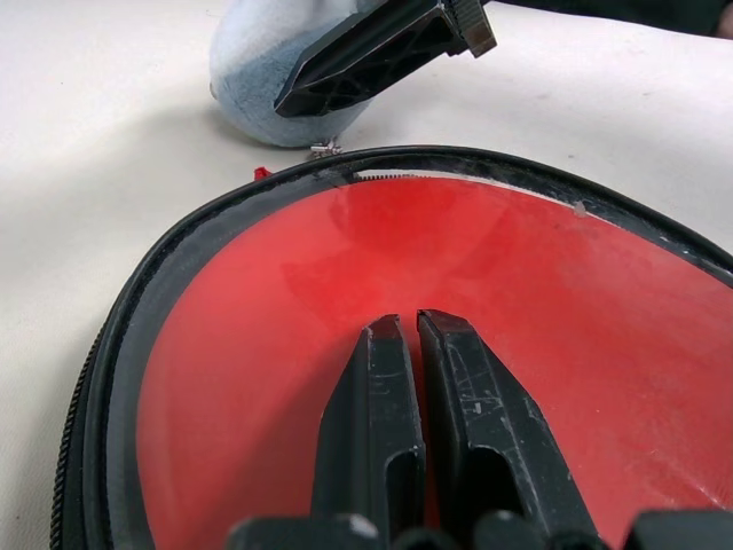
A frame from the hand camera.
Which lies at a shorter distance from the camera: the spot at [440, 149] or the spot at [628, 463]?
spot at [628, 463]
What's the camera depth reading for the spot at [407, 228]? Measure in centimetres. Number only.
14.1
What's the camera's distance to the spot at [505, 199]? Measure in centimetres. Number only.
15.7
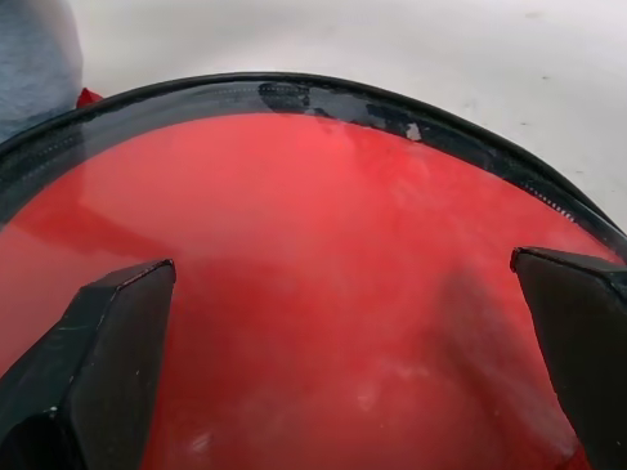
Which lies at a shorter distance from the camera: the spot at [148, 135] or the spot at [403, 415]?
spot at [403, 415]
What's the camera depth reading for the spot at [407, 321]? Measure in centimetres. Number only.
12.0
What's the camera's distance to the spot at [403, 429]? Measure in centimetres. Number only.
10.4
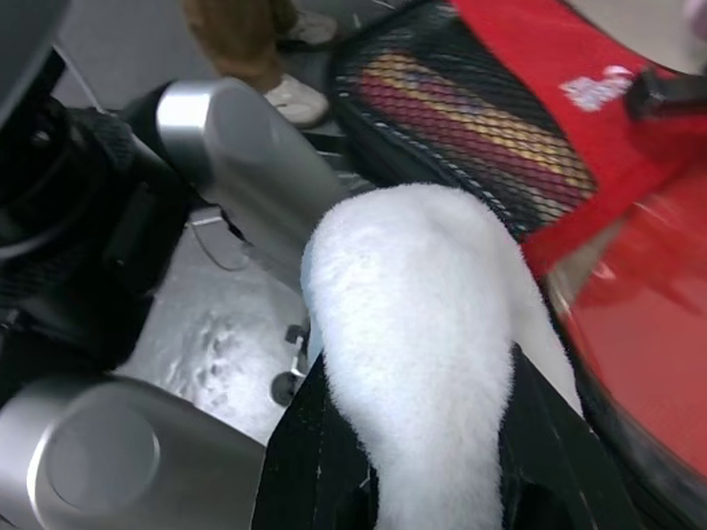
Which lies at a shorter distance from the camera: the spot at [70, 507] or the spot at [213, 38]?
spot at [70, 507]
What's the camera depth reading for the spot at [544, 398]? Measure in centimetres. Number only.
6.8
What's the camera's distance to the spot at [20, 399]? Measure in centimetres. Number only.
25.6
